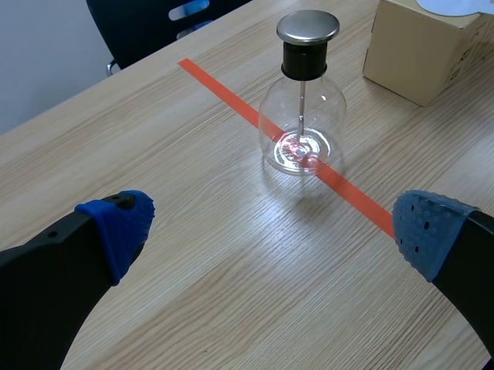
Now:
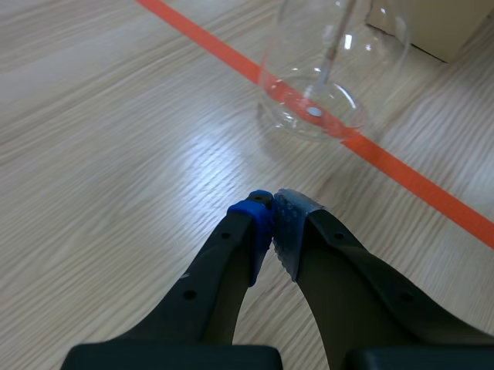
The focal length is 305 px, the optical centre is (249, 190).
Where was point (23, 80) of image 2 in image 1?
[131, 139]
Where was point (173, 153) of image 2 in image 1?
[205, 182]
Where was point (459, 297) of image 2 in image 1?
[374, 284]
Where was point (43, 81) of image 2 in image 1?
[140, 139]
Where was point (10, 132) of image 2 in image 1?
[123, 170]
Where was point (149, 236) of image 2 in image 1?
[186, 231]
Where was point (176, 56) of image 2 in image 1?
[216, 118]
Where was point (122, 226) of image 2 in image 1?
[173, 225]
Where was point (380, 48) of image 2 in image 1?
[366, 99]
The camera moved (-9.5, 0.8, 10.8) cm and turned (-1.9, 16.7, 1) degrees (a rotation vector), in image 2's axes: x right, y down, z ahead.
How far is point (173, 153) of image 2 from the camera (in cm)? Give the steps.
In image 1: (205, 182)
Lens distortion: small
With the camera's turn undone = (205, 182) rotated by (1.9, -16.7, -1) degrees = (107, 172)
Shift in x = 107 - 173 = -66 px
Pixels from centre = 107 - 249 = -142 px
Depth = (focal length * move right - pixels from centre * move ahead) / shift = (305 * (-9.5) - (-142) * 10.8) / (-66) = (-2897.5 - (-1533.6)) / (-66) = -1363.9 / (-66) = 20.7 cm
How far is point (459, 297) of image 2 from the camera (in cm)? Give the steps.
In image 1: (374, 284)
Lens distortion: small
With the camera's turn undone = (374, 284) rotated by (1.9, -16.7, -1) degrees = (280, 266)
Shift in x = 280 - 459 = -179 px
Pixels from centre = 280 - 249 = 31 px
Depth = (focal length * move right - pixels from centre * move ahead) / shift = (305 * (-9.5) - 31 * 10.8) / (-179) = (-2897.5 - 334.8) / (-179) = -3232.3 / (-179) = 18.1 cm
